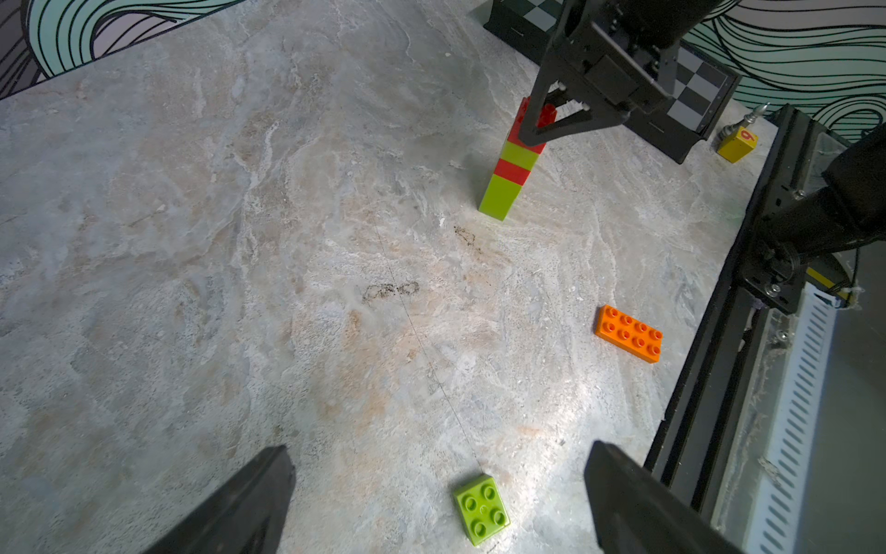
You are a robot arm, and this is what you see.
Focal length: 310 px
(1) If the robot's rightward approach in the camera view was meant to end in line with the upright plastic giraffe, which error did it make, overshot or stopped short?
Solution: Stopped short
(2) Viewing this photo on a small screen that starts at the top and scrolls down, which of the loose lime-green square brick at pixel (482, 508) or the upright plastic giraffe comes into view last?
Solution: The loose lime-green square brick
